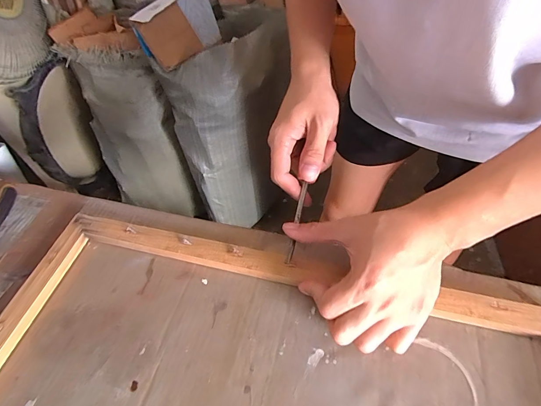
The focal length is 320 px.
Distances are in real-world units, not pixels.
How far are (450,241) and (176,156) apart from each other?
2.962ft

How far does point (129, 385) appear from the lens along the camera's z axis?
0.865 feet

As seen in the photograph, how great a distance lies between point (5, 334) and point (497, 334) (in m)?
0.428

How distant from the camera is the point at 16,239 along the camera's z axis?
35.7 cm

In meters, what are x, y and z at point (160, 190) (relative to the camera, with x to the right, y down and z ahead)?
(-0.388, -0.043, 1.123)

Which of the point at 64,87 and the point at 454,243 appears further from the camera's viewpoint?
the point at 64,87

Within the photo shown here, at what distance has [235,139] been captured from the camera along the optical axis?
0.901m

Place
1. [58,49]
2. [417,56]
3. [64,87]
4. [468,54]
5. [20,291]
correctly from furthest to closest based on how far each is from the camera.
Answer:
[64,87], [58,49], [20,291], [417,56], [468,54]

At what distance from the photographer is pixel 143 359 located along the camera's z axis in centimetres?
27.6

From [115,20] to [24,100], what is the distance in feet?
1.147

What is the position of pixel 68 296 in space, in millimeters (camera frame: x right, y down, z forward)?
(-203, 93, 314)

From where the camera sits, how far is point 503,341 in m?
0.283

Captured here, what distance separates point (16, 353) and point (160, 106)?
30.74 inches

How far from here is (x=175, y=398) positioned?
10.23 inches

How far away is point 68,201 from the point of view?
1.288ft

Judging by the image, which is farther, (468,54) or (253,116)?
(253,116)

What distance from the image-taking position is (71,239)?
0.338 metres

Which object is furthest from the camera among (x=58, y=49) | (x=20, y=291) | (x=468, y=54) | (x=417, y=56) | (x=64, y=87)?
(x=64, y=87)

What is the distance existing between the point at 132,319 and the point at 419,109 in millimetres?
371

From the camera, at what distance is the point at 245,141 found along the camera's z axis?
92.4 centimetres

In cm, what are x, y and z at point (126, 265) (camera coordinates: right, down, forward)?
(-15.2, 6.6, 33.3)

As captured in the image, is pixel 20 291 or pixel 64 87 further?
pixel 64 87

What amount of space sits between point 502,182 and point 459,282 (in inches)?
4.40
